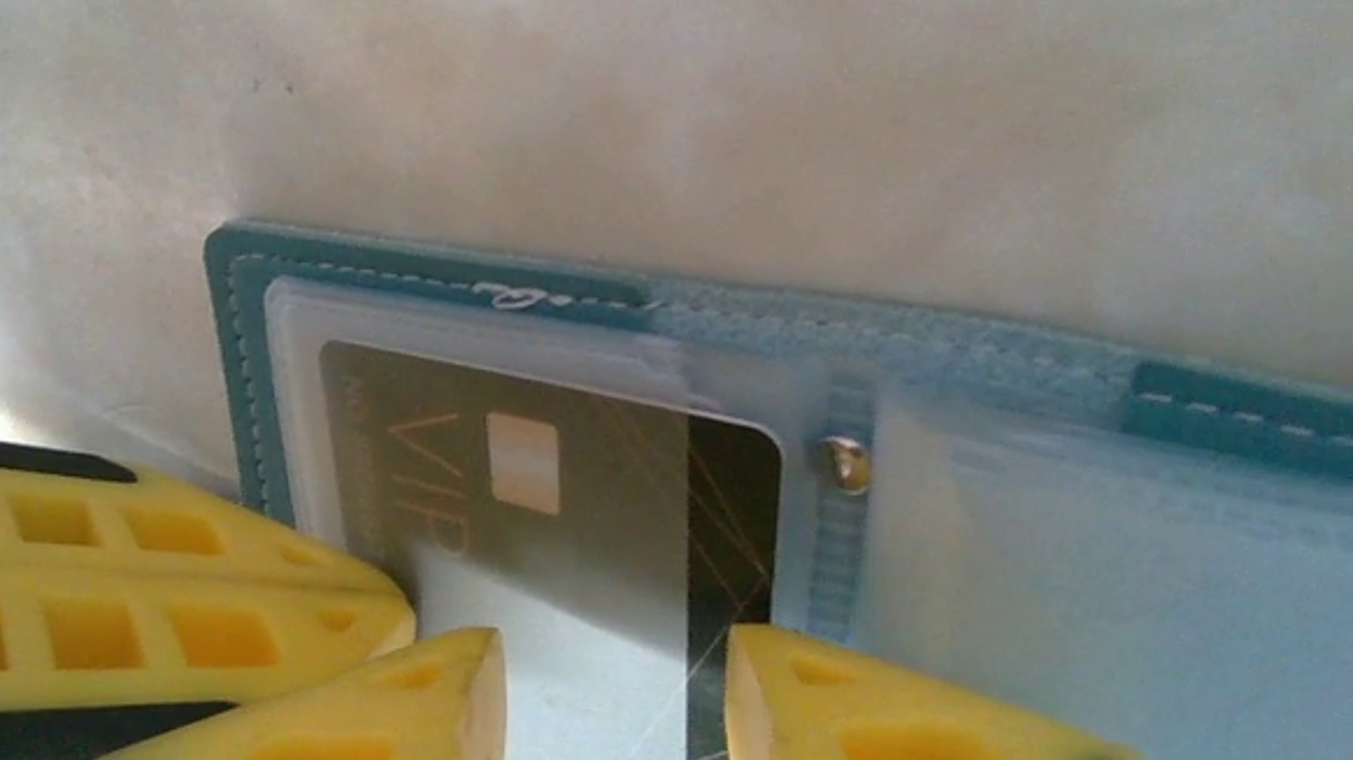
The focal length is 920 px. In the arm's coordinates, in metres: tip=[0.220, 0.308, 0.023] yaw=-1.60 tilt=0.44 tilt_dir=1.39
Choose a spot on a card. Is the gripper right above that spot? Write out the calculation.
Card: pixel (531, 456)
Going straight down, the gripper lands at: (655, 609)
Error right in the image ≈ -0.015 m
Error up in the image ≈ 0.016 m
Image right, in the arm's axes = (cos(yaw), sin(yaw)) = (cos(-1.60), sin(-1.60)) = (-0.029, -1.000)
Image up, in the arm's axes = (-sin(yaw), cos(yaw)) = (1.000, -0.029)
Move = error right * image right + error up * image up = -0.015 * (-0.029, -1.000) + 0.016 * (1.000, -0.029) = (0.016, 0.015) m
Target = tip + move = (0.220, 0.308) + (0.016, 0.015) = (0.236, 0.323) m
Length of the move = sqrt(0.016^2 + 0.015^2) = 0.022 m
Lined up (within 0.02 m)? 0.022 >= 0.02, so no
